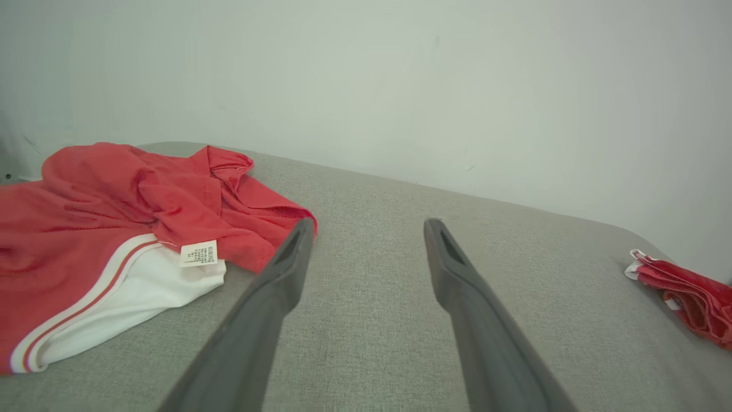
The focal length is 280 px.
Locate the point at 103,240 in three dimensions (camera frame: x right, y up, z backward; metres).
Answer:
(-0.196, -0.033, -0.206)

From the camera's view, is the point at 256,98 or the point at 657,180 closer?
the point at 256,98

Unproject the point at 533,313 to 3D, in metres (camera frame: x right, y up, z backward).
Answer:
(0.179, -0.122, -0.287)

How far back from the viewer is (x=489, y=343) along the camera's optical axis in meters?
0.061

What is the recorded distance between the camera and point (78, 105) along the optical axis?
22.12 inches

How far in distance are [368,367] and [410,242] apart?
0.152m

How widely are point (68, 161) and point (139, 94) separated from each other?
412 mm

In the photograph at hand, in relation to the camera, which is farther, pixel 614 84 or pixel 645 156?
pixel 645 156

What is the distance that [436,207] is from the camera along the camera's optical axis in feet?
1.395

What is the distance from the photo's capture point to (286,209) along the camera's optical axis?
0.320 m

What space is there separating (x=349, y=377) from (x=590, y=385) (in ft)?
0.729

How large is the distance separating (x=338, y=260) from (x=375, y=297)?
5.3cm

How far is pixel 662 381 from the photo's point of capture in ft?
0.854

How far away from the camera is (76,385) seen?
0.163 meters

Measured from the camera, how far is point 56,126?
1.915 ft

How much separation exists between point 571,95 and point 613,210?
15.49 inches

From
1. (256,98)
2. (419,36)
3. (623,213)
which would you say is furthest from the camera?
(623,213)

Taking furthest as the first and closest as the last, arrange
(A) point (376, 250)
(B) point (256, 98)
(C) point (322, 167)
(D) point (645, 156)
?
(D) point (645, 156) > (B) point (256, 98) > (C) point (322, 167) > (A) point (376, 250)

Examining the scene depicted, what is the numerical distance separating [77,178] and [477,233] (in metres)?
0.438

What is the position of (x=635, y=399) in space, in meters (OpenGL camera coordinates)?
(0.253, -0.188, -0.239)

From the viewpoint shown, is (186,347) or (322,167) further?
(322,167)

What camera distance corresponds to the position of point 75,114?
57.1 cm

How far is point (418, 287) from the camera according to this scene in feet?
0.913
